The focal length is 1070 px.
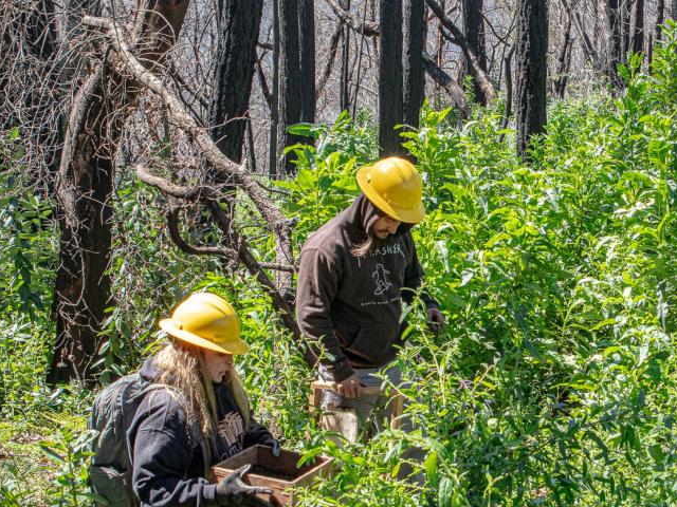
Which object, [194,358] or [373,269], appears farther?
[373,269]

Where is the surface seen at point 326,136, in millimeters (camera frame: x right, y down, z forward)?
(-65, -667, 6184)

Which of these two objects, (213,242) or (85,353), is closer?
(213,242)

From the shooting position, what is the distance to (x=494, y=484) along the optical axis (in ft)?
10.2

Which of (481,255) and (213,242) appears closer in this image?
(481,255)

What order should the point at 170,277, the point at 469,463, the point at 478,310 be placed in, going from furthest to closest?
the point at 170,277 > the point at 478,310 > the point at 469,463

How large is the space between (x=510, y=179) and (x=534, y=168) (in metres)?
2.79

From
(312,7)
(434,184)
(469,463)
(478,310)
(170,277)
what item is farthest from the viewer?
(312,7)

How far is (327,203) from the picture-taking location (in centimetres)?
517

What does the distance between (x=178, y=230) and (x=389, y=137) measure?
20.2 ft

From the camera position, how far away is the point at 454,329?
12.9 ft

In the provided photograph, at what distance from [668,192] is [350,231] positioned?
1.70 meters

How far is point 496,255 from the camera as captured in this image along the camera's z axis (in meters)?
4.32

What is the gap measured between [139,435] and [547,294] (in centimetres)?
155

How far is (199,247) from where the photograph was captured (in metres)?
4.87

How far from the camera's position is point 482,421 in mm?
3176

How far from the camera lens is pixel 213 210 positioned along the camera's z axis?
4.81 m

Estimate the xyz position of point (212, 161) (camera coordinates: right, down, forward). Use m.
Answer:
(-0.56, -0.42, 4.97)

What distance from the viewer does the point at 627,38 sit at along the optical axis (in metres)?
21.9

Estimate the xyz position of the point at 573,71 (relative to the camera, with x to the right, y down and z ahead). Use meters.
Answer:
(7.65, -5.96, 34.38)

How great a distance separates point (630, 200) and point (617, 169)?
90 centimetres

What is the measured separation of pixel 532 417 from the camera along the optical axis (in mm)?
3218

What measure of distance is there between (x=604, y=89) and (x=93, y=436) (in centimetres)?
1086
